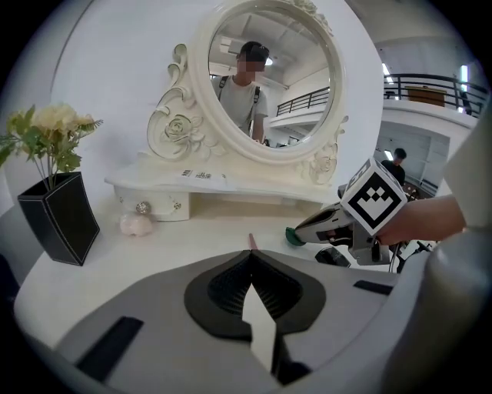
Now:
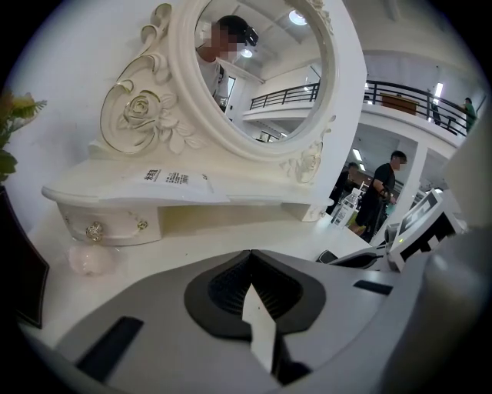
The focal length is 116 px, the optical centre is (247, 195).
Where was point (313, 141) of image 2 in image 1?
[325, 143]
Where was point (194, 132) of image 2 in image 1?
[216, 143]
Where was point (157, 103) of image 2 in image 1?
[188, 123]
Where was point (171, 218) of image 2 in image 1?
[198, 207]
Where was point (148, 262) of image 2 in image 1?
[177, 232]
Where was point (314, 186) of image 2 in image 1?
[331, 188]
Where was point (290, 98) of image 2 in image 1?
[315, 102]
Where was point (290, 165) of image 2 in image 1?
[304, 167]
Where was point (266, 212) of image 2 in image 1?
[280, 209]
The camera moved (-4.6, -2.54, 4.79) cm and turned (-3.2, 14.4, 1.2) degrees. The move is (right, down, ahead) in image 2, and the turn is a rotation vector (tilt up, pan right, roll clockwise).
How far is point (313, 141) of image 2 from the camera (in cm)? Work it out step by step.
Match in image 1: (325, 143)
Lens distortion: too large to triangulate
Depth by eye ~ 35.9 cm
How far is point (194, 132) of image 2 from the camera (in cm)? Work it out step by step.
Match in image 1: (216, 143)
Lens distortion: too large to triangulate
Depth by eye ~ 19.9 cm
